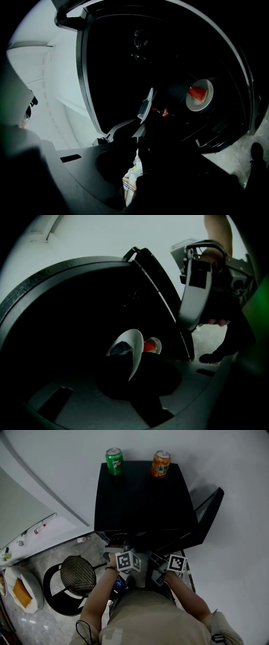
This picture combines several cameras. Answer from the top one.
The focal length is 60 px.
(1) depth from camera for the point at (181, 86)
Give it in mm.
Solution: 304 mm.
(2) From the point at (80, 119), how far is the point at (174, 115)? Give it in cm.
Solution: 152.9 cm.
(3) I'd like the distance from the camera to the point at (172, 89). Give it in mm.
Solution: 321 mm.
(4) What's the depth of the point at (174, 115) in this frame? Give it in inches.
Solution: 13.2 in.
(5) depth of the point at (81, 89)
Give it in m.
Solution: 0.109 m.
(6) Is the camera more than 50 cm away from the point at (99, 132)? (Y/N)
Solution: N.
